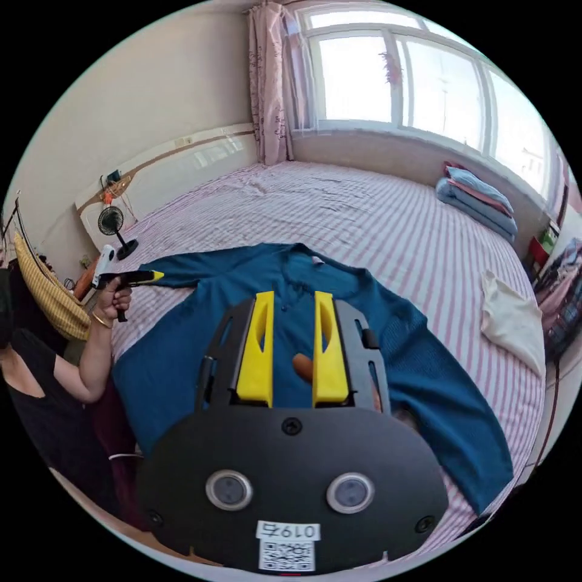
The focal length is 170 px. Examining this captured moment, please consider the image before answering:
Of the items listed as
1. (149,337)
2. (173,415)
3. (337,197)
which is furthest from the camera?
(337,197)

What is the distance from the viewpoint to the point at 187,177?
5.456 ft

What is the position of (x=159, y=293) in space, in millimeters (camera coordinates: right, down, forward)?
(-673, -11, 695)

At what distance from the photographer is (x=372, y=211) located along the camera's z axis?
0.925m

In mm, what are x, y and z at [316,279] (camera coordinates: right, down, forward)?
(80, -61, 611)

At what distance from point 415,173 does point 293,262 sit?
6.920ft

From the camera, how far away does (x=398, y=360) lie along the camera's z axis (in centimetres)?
38.3

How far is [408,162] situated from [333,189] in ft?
4.168

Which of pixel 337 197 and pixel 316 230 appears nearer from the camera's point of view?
pixel 316 230

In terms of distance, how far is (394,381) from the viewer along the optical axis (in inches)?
13.46

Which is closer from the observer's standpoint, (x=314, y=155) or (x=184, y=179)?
(x=184, y=179)

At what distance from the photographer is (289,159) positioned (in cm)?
228.1

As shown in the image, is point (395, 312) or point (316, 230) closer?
point (395, 312)

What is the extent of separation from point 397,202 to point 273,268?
1.071 metres

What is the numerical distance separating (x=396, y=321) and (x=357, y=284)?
0.605 ft

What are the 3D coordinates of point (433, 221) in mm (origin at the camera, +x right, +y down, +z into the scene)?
(913, -486, 830)

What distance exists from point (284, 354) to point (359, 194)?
1.252 m

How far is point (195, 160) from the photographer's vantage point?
163.1 centimetres

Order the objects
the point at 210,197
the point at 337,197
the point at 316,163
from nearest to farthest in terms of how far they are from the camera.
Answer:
the point at 337,197 → the point at 210,197 → the point at 316,163

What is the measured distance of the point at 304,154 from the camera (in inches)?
84.39

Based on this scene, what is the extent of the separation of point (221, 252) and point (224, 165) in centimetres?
216.0

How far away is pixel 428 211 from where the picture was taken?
0.921m

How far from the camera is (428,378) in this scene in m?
0.335
